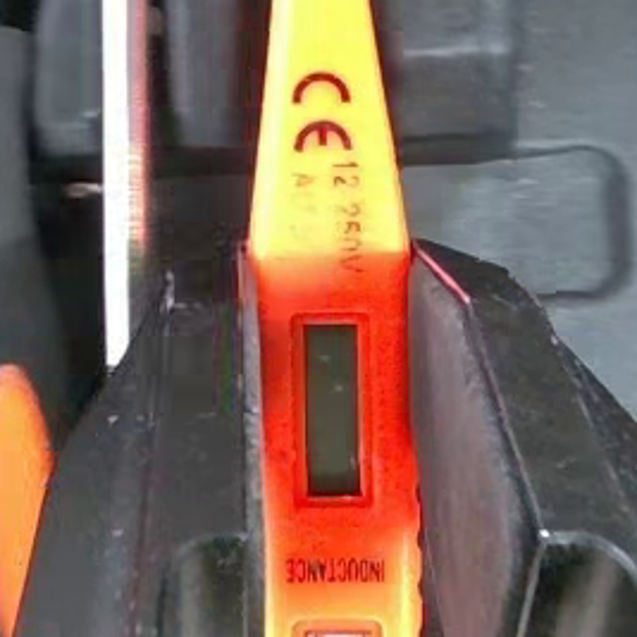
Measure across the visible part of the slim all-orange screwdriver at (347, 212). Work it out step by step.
Physical size ~ 1.6 cm
Edge pixels: (248, 216), (405, 211)
Apparent size = sqrt((405 - 248)**2 + (216 - 211)**2) = 157 px
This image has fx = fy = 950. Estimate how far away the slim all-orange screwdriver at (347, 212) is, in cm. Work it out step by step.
Distance from the camera = focal length * physical size / apparent size = 950 * 1.6 / 157 = 9.7 cm
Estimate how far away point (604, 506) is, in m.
0.063
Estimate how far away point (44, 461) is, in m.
0.103
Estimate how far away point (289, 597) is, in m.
0.095
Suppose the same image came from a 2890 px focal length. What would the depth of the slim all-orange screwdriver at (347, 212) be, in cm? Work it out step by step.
Distance from the camera = focal length * physical size / apparent size = 2890 * 1.6 / 157 = 29.5 cm
